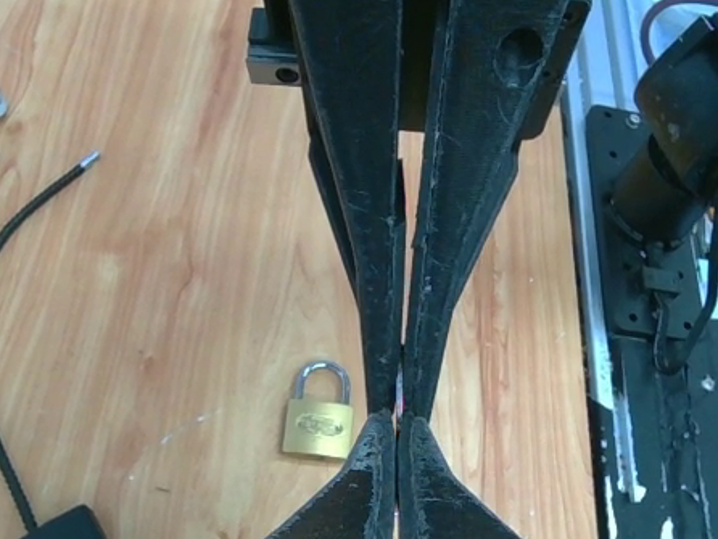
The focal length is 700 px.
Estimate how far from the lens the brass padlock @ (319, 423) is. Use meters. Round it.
0.38 m

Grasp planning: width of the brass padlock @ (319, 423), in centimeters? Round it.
4 cm

